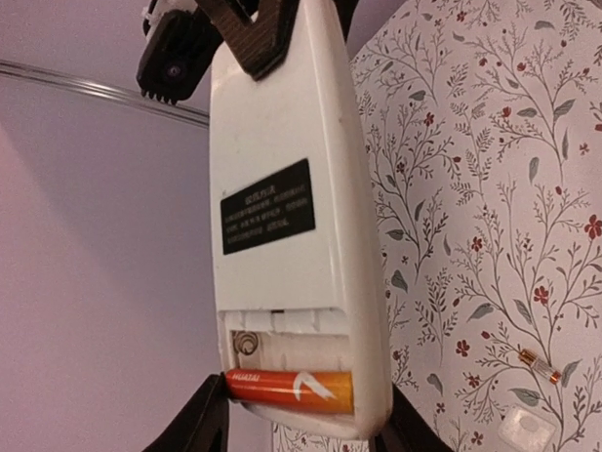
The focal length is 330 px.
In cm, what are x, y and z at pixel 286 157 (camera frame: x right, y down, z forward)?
(-0.4, -1.7, 8.2)

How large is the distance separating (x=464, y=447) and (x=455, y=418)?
3.3 cm

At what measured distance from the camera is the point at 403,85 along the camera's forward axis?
0.451 m

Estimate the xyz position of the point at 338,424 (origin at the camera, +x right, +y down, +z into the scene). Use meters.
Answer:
(0.009, 0.046, 0.068)

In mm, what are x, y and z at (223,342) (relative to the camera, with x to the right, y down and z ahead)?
(-24, 36, 97)

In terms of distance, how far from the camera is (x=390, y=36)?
0.497 metres

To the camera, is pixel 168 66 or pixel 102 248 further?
pixel 102 248

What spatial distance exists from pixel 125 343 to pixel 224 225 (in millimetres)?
574

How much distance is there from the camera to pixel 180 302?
0.619 metres

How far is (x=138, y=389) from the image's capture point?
51.0 centimetres

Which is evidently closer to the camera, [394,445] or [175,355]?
[394,445]

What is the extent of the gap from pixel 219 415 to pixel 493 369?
277 millimetres

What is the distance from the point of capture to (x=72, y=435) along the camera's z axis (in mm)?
409

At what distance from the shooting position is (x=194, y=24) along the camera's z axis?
14.6 centimetres

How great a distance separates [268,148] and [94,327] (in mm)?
603

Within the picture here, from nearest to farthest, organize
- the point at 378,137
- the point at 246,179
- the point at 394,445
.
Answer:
the point at 394,445
the point at 246,179
the point at 378,137

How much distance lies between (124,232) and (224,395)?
0.626 metres

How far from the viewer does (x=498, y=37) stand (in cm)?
30.4

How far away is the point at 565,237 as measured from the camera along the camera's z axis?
22.1 centimetres

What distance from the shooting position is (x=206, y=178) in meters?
0.764

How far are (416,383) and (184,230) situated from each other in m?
0.545

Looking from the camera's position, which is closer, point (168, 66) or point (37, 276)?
point (168, 66)

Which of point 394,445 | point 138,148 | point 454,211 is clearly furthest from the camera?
point 138,148
